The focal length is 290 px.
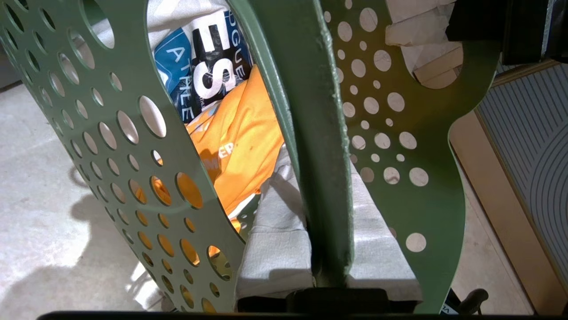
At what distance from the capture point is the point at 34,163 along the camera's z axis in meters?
0.453

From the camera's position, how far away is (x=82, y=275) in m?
0.448

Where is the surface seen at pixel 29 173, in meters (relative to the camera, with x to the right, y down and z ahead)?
(-0.404, 0.015, 0.447)

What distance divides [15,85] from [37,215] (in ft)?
0.678

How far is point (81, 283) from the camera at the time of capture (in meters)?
0.445

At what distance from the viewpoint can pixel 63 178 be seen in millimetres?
467

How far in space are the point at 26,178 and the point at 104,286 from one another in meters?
0.210

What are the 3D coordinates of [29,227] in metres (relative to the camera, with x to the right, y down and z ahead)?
(-0.391, 0.097, 0.432)

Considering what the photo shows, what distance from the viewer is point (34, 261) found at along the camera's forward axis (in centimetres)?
42.5

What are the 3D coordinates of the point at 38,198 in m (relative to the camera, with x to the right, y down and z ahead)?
(-0.388, 0.055, 0.445)

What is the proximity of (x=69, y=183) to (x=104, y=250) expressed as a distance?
12.5 centimetres

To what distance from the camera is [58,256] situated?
43.9 centimetres

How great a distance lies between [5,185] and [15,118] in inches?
4.31

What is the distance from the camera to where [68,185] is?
0.468m

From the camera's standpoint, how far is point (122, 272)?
47.3 cm

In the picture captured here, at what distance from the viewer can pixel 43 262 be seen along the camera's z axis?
430 mm
